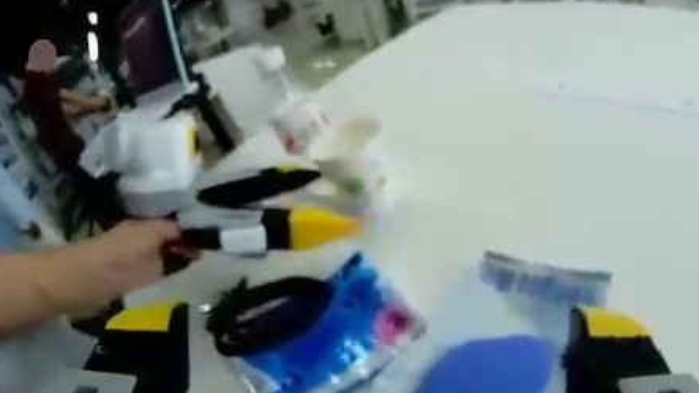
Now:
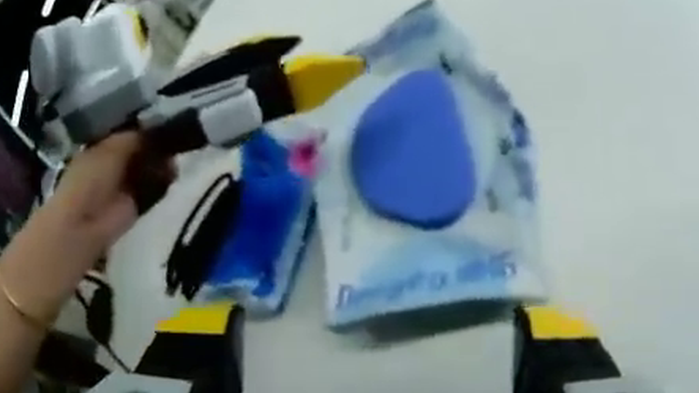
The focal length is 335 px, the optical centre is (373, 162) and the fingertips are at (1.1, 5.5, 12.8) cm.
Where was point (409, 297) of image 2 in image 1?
out of view
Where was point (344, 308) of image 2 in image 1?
out of view
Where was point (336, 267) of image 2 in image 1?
out of view
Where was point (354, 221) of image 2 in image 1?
out of view
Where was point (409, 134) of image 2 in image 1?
out of view
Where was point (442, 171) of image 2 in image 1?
out of view
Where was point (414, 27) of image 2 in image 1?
[575, 290]
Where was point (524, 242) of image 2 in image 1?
out of view
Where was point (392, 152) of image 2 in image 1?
out of view
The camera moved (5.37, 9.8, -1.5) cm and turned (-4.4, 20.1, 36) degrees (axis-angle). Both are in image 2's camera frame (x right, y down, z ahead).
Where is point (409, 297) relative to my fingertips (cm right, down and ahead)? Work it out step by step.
In image 1: out of view, so can't triangulate
Estimated depth ≈ 13.7 cm
Right of the camera ≈ 1.5 cm
Down from the camera ≈ 5.9 cm
From the fingertips = (right, down, depth) − fingertips = (1.5, 5.9, 13.7) − (1.1, 5.5, 12.8) = (0.4, 0.4, 0.9) cm
Would closing now pinch that exact spot? maybe
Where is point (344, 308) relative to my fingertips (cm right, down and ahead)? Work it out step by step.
In image 1: out of view, so can't triangulate
Estimated depth ≈ 14.9 cm
Right of the camera ≈ -1.4 cm
Down from the camera ≈ 7.0 cm
From the fingertips = (right, down, depth) − fingertips = (-1.4, 7.0, 14.9) − (1.1, 5.5, 12.8) = (-2.5, 1.5, 2.1) cm
Would closing now pinch that exact spot? no
